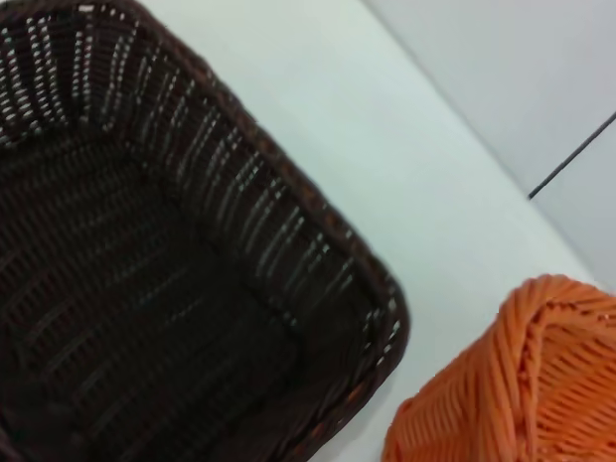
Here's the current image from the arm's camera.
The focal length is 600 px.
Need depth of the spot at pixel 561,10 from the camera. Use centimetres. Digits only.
48
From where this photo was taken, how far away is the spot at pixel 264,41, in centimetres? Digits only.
55
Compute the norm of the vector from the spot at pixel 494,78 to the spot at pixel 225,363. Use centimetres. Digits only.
36
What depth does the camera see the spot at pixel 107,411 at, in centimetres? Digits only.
35
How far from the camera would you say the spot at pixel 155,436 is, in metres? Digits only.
0.35
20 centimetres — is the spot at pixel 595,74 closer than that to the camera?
No.
